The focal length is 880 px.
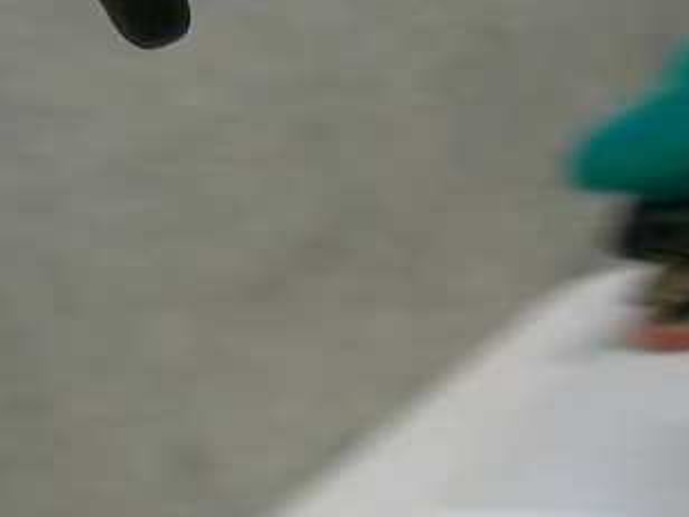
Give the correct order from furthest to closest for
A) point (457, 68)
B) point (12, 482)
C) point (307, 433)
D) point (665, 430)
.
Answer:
point (457, 68) → point (307, 433) → point (12, 482) → point (665, 430)

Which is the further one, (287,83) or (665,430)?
(287,83)

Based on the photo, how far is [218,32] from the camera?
73.9 cm

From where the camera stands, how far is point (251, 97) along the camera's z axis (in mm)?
746

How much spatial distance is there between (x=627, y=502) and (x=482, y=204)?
458 millimetres

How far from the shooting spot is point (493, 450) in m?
0.597

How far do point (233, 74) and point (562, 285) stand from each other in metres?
0.400

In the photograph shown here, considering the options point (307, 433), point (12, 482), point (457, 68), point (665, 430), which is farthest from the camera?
point (457, 68)

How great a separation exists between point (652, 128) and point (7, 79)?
0.441 m

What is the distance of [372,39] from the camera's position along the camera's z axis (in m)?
0.823

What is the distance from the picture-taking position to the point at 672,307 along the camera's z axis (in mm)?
560

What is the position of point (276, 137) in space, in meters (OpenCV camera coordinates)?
(-0.055, -0.102, 0.753)

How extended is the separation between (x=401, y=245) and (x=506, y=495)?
323 millimetres

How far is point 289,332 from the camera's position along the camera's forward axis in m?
0.731

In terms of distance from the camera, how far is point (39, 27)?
0.665 m

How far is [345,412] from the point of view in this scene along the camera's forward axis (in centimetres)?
74.5

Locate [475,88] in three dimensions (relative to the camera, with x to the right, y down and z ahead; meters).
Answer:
(0.133, -0.174, 0.882)

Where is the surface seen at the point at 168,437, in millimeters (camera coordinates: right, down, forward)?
(-124, 129, 667)

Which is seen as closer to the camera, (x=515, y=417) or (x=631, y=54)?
(x=515, y=417)

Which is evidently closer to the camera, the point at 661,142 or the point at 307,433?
the point at 661,142

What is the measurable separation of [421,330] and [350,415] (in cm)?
10.6

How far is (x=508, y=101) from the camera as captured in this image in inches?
35.63

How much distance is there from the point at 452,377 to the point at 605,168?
31.9cm
